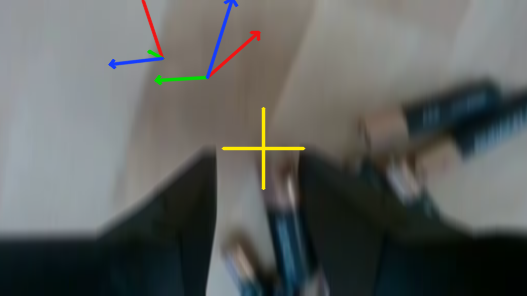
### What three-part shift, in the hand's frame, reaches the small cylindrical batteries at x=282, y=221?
0.4in right, 0.8in down and 0.1in back from the fingertips.

